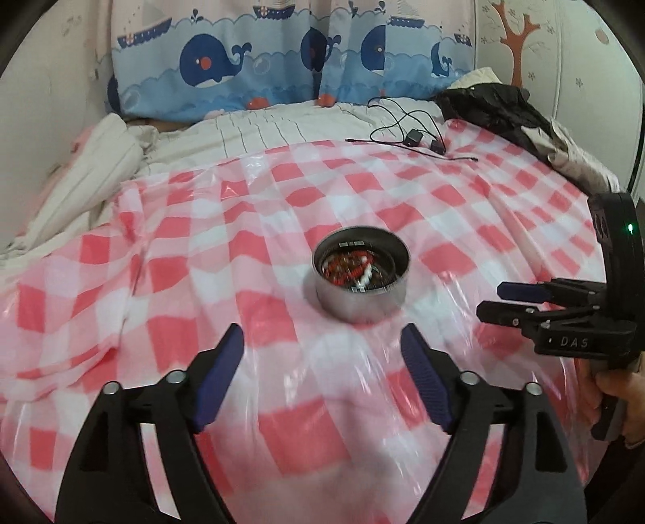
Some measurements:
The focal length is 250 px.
Prompt: Point to the red-and-white checked plastic sheet, then give the depth in cm.
Response: (250,258), 26 centimeters

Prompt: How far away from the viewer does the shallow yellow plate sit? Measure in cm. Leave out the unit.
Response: Not in this picture

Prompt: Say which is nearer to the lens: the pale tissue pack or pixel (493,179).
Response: Not found

Prompt: Give the pixel coordinates of the round metal tin.
Response: (362,298)

